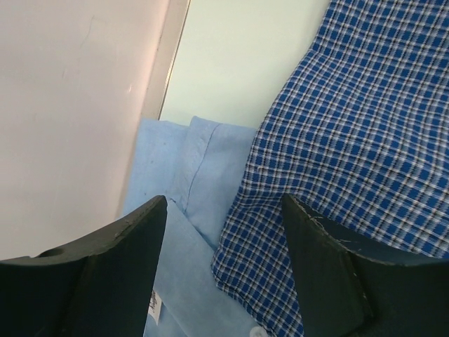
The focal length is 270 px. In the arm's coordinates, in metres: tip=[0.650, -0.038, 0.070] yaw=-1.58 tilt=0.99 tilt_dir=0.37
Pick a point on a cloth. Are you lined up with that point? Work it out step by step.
Cloth: pixel (351, 140)
Spot straight below the gripper: (234, 201)
Offset right in the picture ≈ 0.063 m
Offset up in the picture ≈ 0.032 m
Picture right, in the arm's axes = (cos(yaw), sin(yaw)) = (cos(-1.58), sin(-1.58)) = (-0.009, -1.000)
Picture up, in the arm's axes = (-sin(yaw), cos(yaw)) = (1.000, -0.009)
Move = offset right × picture right + offset up × picture up = 0.063 × (-0.009, -1.000) + 0.032 × (1.000, -0.009) = (0.031, -0.063) m
New position = tip + move = (0.650, -0.038) + (0.031, -0.063) = (0.681, -0.101) m
Length of the move = √(0.031² + (-0.063)²) = 0.070 m
Lined up (within 0.02 m)? 0.070 ≥ 0.02, so no
